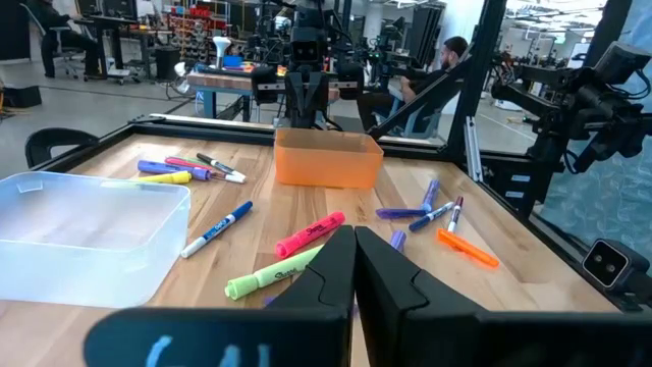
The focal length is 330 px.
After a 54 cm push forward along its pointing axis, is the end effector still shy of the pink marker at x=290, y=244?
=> No.
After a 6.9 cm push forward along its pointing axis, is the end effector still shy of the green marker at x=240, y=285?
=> Yes.
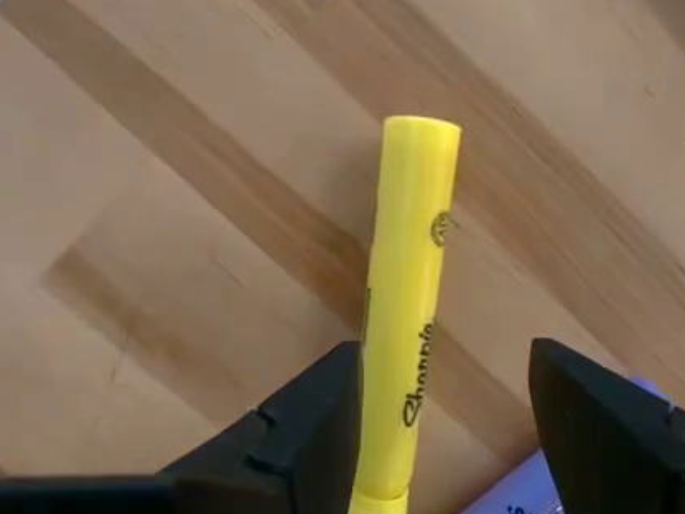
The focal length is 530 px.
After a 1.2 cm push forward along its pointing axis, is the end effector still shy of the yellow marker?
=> Yes.
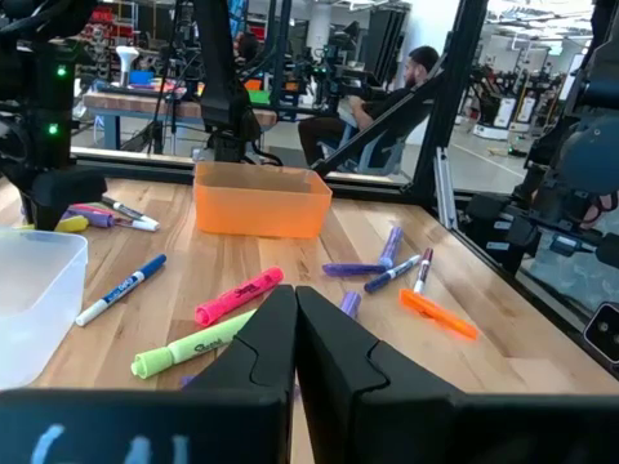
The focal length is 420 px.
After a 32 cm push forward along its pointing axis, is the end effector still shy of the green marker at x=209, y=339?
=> No.
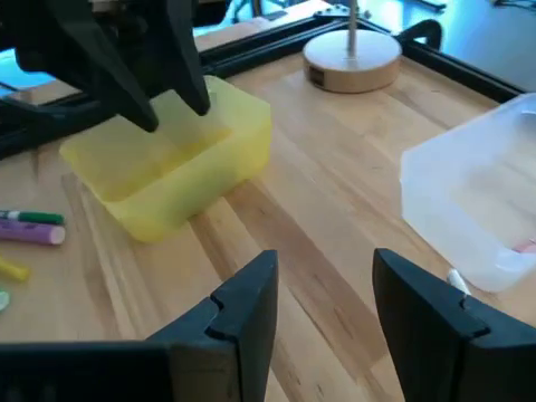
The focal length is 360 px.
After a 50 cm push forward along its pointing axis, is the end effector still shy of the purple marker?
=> No.
